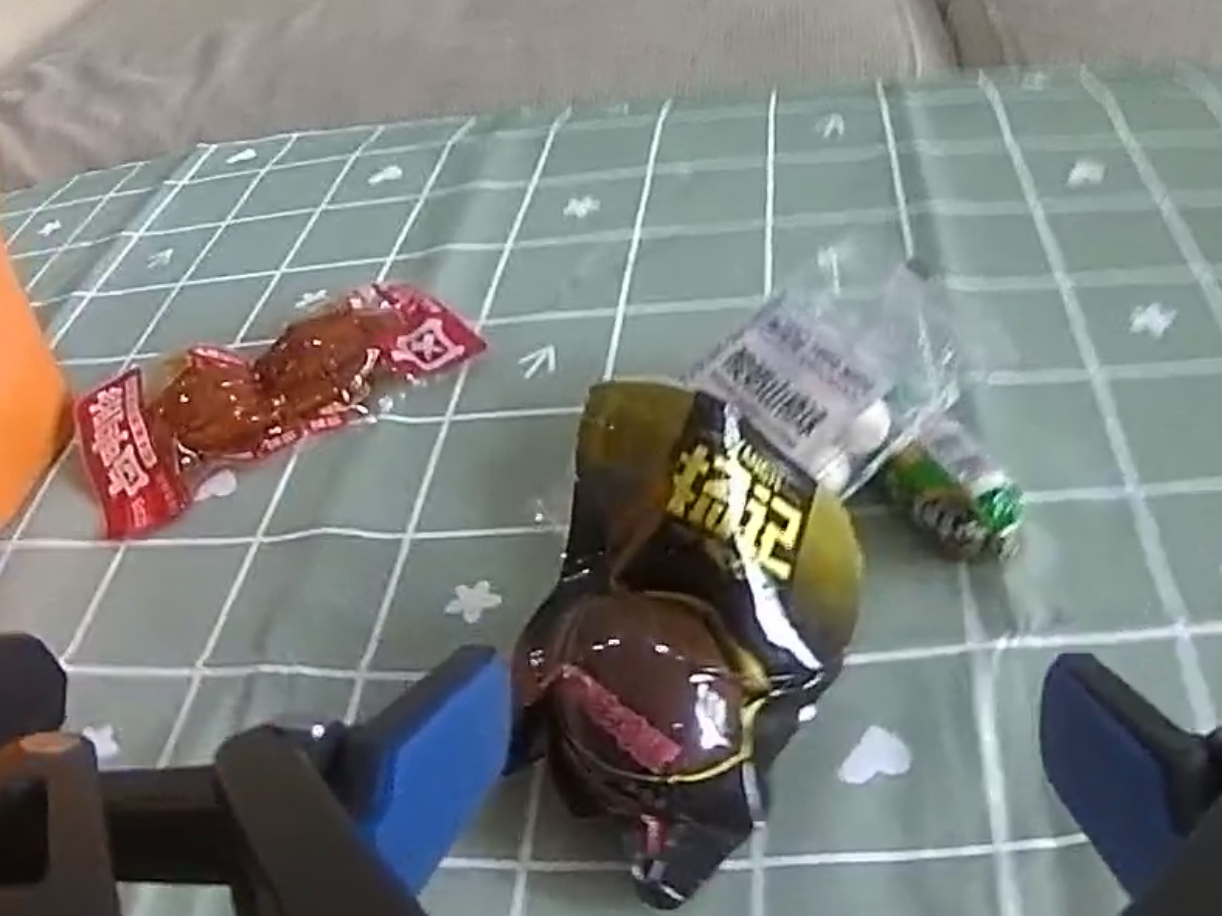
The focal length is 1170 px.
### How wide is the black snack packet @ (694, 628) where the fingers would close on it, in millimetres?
60 mm

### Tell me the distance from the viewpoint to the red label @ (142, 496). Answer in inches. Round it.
12 in

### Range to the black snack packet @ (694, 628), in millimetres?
226 mm

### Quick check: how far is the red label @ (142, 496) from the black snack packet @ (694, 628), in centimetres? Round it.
20 cm

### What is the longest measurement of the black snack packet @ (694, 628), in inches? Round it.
3 in

